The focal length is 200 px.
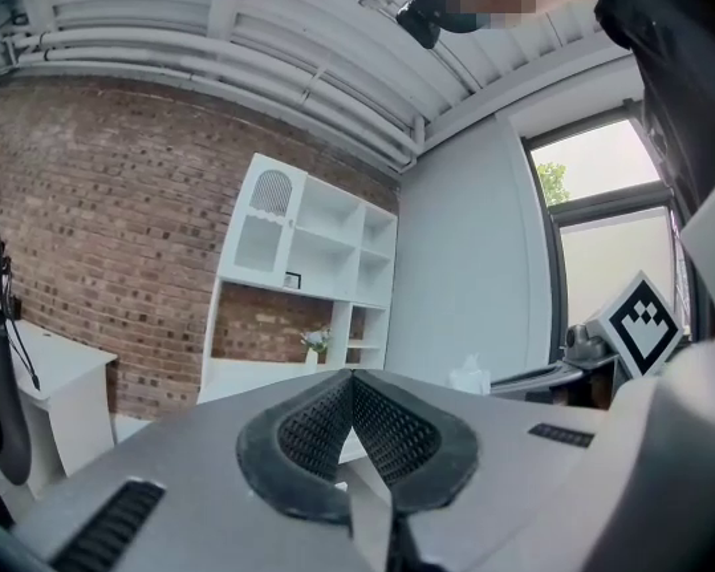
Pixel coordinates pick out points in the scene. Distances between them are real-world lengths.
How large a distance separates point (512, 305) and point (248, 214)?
1447mm

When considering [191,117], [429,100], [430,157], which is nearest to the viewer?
[191,117]

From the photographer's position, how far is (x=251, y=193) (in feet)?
2.665

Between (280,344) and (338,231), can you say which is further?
(338,231)

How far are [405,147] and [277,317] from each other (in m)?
1.714

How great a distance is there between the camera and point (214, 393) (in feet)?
2.235

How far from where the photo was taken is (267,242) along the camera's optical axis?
2.843 feet

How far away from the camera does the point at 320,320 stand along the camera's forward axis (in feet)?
4.384

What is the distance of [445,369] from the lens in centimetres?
124.7

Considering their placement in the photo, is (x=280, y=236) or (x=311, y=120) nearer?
(x=280, y=236)

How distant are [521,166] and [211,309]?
1853 mm

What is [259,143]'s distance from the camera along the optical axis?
110.6cm

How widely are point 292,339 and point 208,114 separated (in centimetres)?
165.7

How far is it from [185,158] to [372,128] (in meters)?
1.359

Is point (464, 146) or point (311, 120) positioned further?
point (464, 146)

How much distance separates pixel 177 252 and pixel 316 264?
2.723 ft

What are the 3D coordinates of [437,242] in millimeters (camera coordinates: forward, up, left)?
(1448, 328, -610)

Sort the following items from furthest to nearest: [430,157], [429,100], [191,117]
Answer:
[430,157] > [429,100] > [191,117]

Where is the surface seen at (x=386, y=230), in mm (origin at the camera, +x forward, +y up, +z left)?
(1412, 405, -215)

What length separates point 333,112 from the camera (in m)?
1.104

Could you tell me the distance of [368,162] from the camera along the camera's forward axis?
166.7cm

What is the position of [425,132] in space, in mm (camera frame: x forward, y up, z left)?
(1455, 1369, -624)

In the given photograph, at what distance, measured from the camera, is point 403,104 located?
131.4 cm
